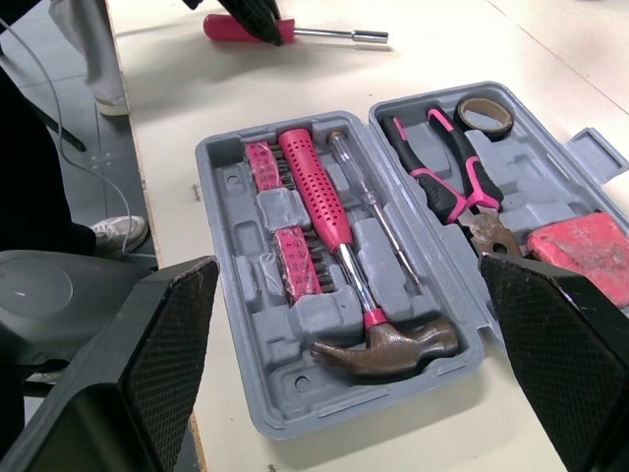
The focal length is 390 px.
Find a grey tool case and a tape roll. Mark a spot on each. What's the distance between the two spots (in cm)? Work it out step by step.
Grey tool case: pixel (548, 181), depth ≈ 25.8 cm
Tape roll: pixel (479, 113), depth ≈ 29.9 cm
Offset in the image plane ≈ 6.7 cm
Depth offset = 29.9 - 25.8 = 4.1 cm
Distance = sqrt(offset in the image plane^2 + depth offset^2) = sqrt(6.7^2 + 4.1^2) = 7.9 cm
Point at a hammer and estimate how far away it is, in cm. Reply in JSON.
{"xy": [394, 353], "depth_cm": 19.4}
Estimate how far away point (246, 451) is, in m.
0.180
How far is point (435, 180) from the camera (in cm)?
25.3
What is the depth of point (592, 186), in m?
0.244
